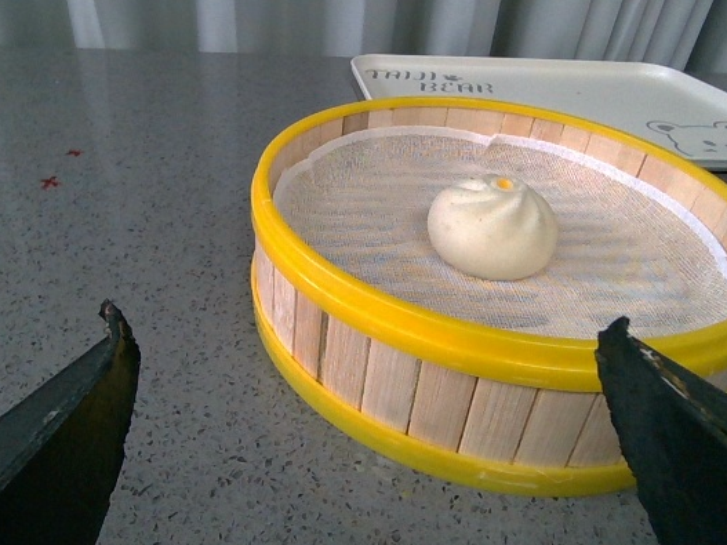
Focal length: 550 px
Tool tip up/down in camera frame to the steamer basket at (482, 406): down
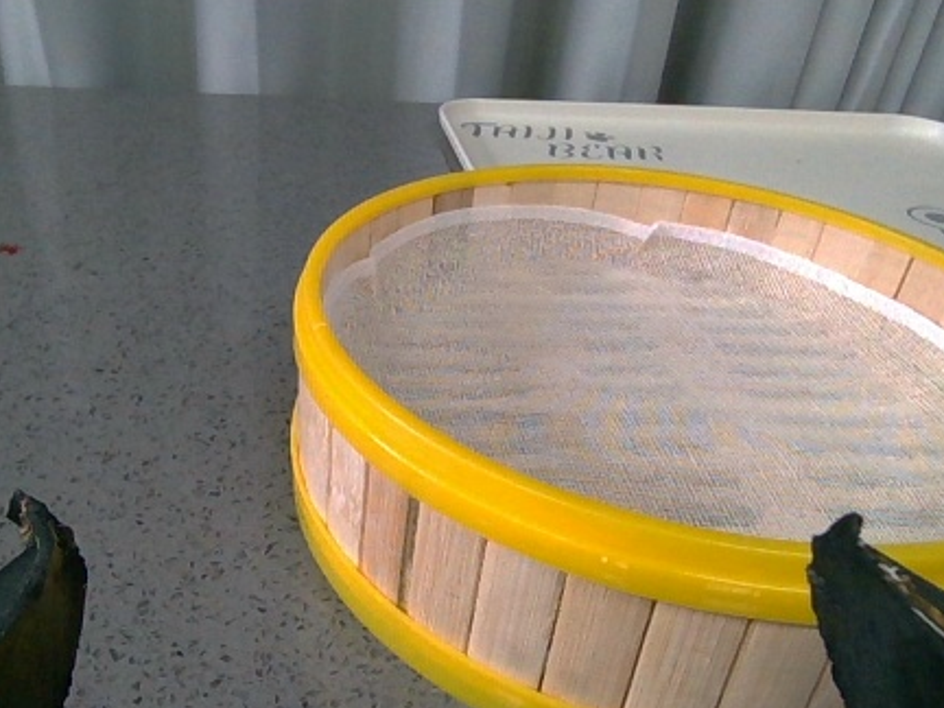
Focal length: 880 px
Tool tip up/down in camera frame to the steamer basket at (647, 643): down
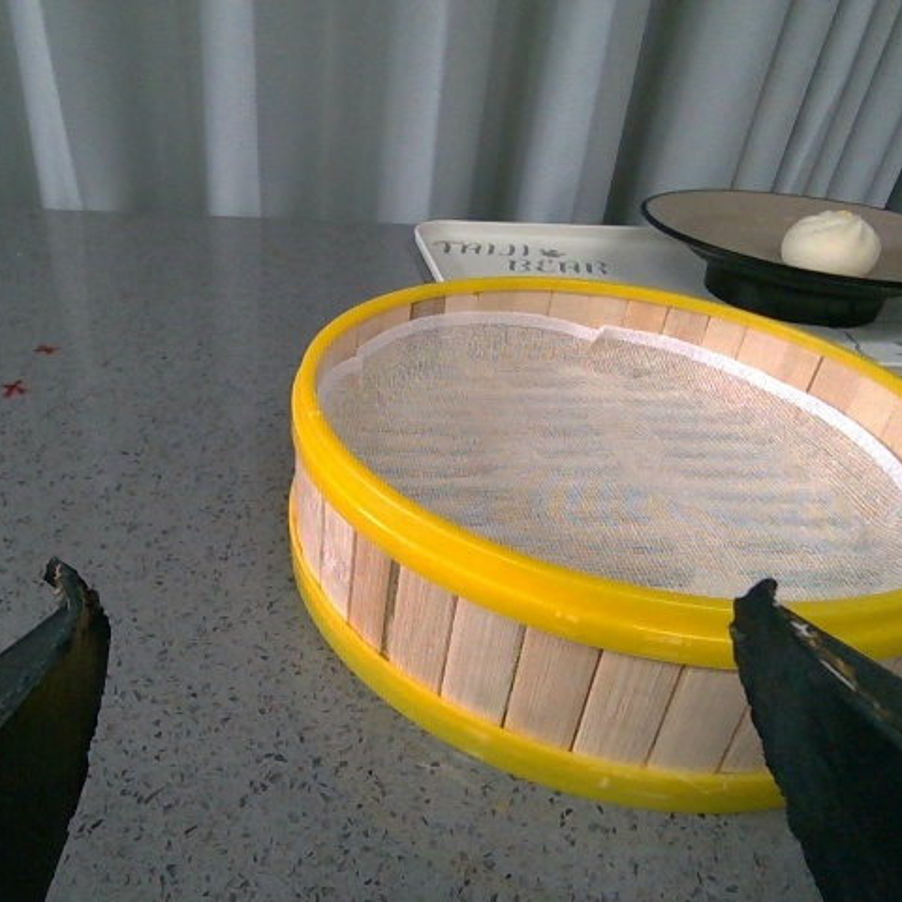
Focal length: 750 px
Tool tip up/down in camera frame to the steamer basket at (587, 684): down
